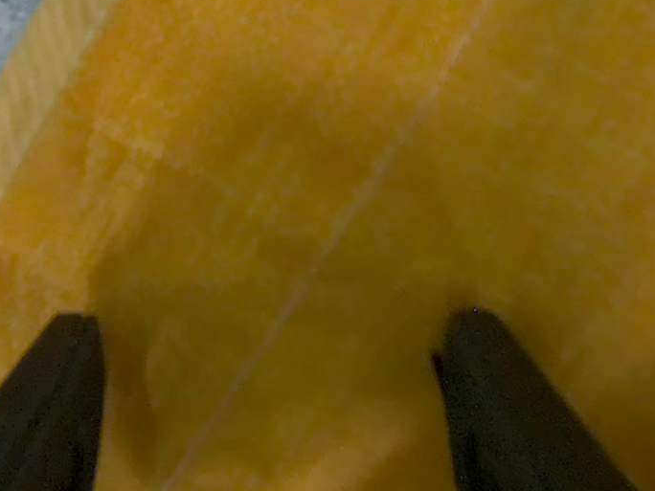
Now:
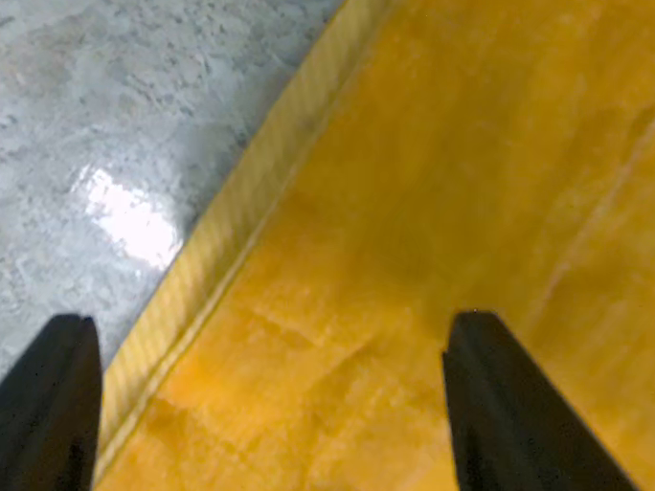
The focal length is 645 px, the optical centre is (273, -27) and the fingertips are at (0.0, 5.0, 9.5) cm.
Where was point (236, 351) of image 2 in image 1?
[72, 178]
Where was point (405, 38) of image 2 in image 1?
out of view
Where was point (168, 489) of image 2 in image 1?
out of view
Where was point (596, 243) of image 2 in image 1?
[503, 8]
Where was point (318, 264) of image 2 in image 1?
[171, 63]
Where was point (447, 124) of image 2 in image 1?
out of view
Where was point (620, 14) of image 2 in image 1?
out of view
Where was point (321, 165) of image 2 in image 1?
out of view
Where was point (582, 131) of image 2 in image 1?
out of view
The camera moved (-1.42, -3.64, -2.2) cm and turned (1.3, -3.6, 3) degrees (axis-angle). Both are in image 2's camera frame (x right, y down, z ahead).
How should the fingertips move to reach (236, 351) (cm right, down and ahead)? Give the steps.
Match in image 1: (72, 178)
Lens distortion: small, but non-square pixels can throw off triangulation
Depth ≈ 12.1 cm
Right of the camera ≈ -0.7 cm
Down from the camera ≈ 6.7 cm
From the fingertips = (right, down, depth) - fingertips = (-0.7, 6.7, 12.1) - (0.0, 5.0, 9.5) = (-0.7, 1.7, 2.6) cm
Between the fingers? no
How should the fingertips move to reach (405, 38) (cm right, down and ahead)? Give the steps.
Match in image 1: out of view, so can't triangulate
Depth ≈ 11.3 cm
Right of the camera = (x - centre x) × depth / focal length = (405 - 273) × 11.3 / 645 = 2.3 cm
Down from the camera = (y - centre y) × depth / focal length = (38 - (-27)) × 11.3 / 645 = 1.1 cm
From the fingertips = (right, down, depth) - fingertips = (2.3, 1.1, 11.3) - (0.0, 5.0, 9.5) = (2.3, -3.9, 1.8) cm
Between the fingers? no
